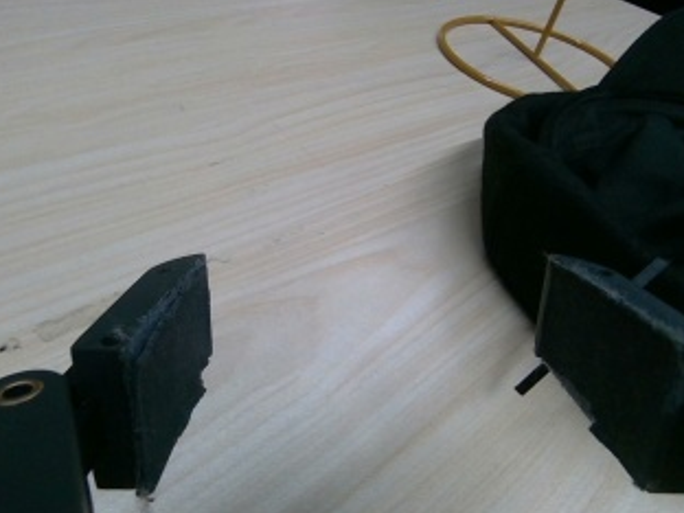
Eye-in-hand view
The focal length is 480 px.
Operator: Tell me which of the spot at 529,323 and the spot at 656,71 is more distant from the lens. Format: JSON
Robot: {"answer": "spot at 656,71"}
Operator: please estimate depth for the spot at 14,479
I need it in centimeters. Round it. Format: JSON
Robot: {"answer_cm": 5}
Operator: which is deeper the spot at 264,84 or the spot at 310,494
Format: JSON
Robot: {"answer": "spot at 264,84"}
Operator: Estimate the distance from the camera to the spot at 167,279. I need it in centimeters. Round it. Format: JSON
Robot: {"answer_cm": 8}
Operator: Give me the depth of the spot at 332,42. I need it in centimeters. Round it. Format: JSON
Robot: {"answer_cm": 35}
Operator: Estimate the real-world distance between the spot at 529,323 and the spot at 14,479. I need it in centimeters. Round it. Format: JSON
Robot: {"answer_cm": 18}
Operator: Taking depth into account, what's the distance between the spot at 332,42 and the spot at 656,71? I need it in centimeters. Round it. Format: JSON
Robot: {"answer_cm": 21}
